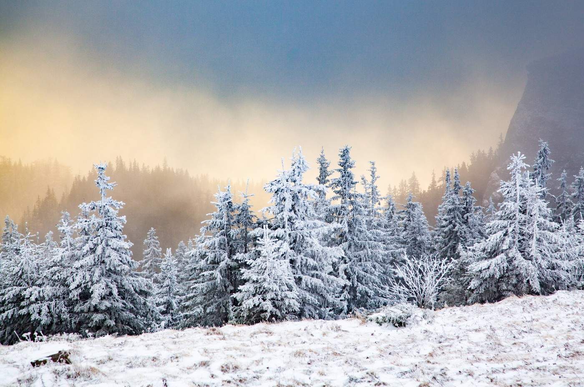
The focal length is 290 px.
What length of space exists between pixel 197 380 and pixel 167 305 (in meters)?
35.6

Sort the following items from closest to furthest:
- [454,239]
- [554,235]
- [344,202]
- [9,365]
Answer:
[9,365] < [554,235] < [344,202] < [454,239]

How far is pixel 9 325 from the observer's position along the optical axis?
67.1 ft

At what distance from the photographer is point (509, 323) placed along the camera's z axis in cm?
1052

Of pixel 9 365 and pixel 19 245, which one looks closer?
pixel 9 365

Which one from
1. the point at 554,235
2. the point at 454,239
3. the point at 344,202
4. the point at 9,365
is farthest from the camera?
the point at 454,239

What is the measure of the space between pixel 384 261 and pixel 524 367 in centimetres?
2536

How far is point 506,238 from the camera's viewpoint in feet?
61.6

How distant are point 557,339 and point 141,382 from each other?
1118 cm

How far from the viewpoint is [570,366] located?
6.47 metres

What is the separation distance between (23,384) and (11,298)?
68.2ft

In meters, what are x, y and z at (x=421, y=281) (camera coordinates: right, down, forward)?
(7.51, 5.13, 17.05)

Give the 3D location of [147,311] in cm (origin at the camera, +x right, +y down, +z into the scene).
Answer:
(-1052, 858, 2127)

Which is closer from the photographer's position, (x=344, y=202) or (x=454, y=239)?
(x=344, y=202)

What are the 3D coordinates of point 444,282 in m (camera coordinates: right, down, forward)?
(15.79, 9.16, 30.28)

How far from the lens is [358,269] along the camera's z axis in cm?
2417

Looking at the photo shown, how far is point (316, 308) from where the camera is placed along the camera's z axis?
18.9m

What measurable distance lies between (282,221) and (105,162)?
1331 cm

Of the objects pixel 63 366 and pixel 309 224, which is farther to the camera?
pixel 309 224

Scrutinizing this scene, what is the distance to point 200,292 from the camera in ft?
66.7

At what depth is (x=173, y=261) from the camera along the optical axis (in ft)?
130

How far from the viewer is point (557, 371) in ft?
20.7

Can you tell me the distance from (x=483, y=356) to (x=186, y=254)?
1920 cm
